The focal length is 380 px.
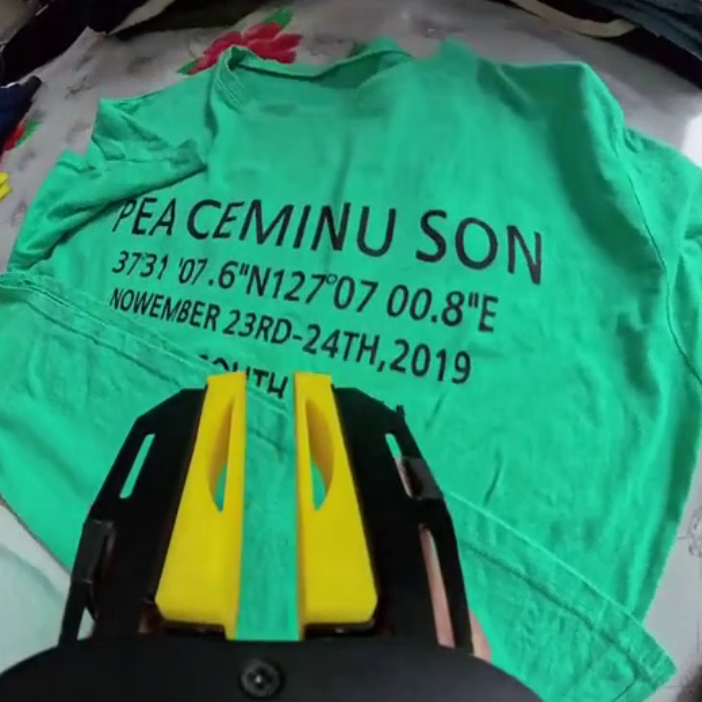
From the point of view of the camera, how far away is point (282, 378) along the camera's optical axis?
25.4cm

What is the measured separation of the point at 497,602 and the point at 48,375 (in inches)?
16.36

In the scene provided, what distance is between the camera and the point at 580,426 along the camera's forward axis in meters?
0.224

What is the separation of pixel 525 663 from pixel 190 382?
0.304m

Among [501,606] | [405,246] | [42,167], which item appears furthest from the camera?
[42,167]

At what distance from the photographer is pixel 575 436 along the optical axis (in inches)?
8.76

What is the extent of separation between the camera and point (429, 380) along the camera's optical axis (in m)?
0.244

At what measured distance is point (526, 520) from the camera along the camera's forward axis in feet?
0.697

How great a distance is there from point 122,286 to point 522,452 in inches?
13.41

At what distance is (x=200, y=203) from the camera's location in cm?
30.5

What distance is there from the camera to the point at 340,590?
0.059 metres

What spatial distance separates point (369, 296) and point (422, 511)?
0.199 meters

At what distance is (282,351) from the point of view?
0.851 feet

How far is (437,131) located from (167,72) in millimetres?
374

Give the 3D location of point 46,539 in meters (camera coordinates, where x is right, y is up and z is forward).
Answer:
(-0.256, -0.164, 0.230)

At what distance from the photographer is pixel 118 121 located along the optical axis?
34.7cm

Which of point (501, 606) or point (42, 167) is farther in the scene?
point (42, 167)

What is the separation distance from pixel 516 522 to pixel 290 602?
150 millimetres

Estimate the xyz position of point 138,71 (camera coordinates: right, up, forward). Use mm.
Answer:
(-273, 420, 411)

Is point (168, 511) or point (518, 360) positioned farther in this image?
point (518, 360)

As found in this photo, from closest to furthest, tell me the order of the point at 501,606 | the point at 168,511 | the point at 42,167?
1. the point at 168,511
2. the point at 501,606
3. the point at 42,167

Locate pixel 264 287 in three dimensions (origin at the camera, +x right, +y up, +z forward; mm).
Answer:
(-63, 48, 276)
